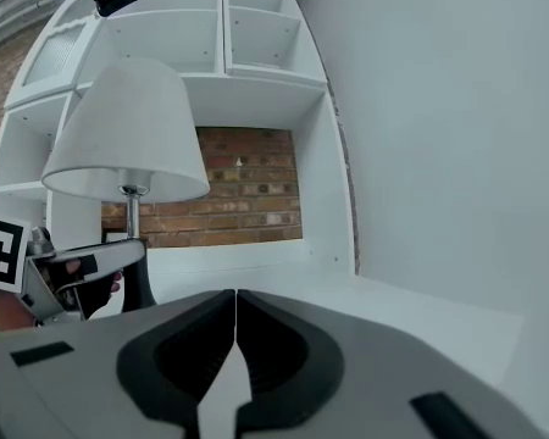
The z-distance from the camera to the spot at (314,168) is 570 mm.
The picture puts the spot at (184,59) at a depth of 515 mm.
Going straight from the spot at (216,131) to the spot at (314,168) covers 398 mm.
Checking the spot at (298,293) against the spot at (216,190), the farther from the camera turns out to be the spot at (216,190).
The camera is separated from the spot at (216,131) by 638 mm.
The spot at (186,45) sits 455 mm from the camera.
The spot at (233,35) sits 466 mm from the camera.
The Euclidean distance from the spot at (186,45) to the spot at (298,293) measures 868 mm.
